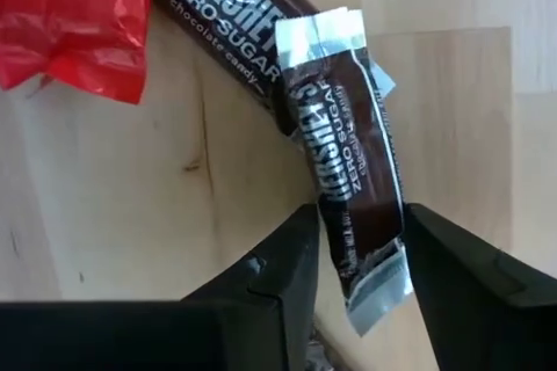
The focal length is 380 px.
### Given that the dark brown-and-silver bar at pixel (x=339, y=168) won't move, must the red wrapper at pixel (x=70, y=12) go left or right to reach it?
right

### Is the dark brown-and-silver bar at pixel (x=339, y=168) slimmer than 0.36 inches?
no

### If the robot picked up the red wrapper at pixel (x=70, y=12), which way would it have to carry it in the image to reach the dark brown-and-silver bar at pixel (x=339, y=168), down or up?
down

